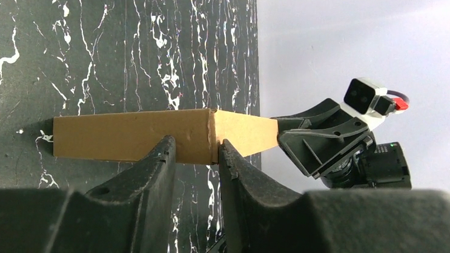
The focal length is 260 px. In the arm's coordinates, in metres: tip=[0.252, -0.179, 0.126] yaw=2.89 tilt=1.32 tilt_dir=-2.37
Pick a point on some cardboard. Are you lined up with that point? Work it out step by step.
Cardboard: pixel (109, 136)
Going straight down, the gripper lands at: (195, 141)
Gap right in the image ≈ -0.006 m
Gap up in the image ≈ 0.003 m
Image right, in the arm's axes = (cos(yaw), sin(yaw)) = (cos(2.89), sin(2.89)) = (-0.969, 0.249)
Image up, in the arm's axes = (-sin(yaw), cos(yaw)) = (-0.249, -0.969)
Move = gap right * image right + gap up * image up = -0.006 * (-0.969, 0.249) + 0.003 * (-0.249, -0.969) = (0.005, -0.004) m
Goal = tip + move = (0.252, -0.179) + (0.005, -0.004) = (0.257, -0.183) m
Length of the move = sqrt(0.005^2 + (-0.004)^2) = 0.006 m
Lined up (within 0.02 m)? 0.006 < 0.02, so yes
